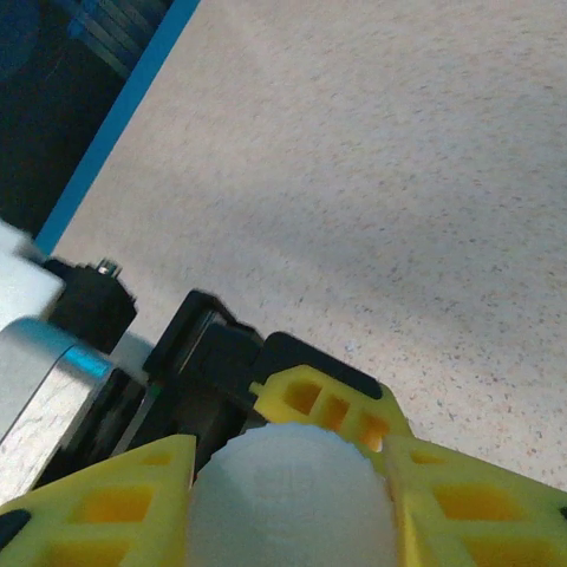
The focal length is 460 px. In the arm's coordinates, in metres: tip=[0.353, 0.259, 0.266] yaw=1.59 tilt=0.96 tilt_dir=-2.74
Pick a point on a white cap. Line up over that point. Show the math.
White cap: at (289, 496)
Spot straight below the gripper: (292, 460)
Offset right in the image ≈ 0.006 m
Offset up in the image ≈ -0.006 m
Image right, in the arm's axes = (cos(yaw), sin(yaw)) = (cos(1.59), sin(1.59)) = (-0.019, 1.000)
Image up, in the arm's axes = (-sin(yaw), cos(yaw)) = (-1.000, -0.019)
Move = offset right * image right + offset up * image up = 0.006 * (-0.019, 1.000) + (-0.006) * (-1.000, -0.019) = (0.006, 0.006) m
Target = tip + move = (0.353, 0.259) + (0.006, 0.006) = (0.359, 0.265) m
Distance to move = sqrt(0.006^2 + 0.006^2) = 0.008 m
Lined up before moving (within 0.02 m)? 0.008 < 0.02, so yes
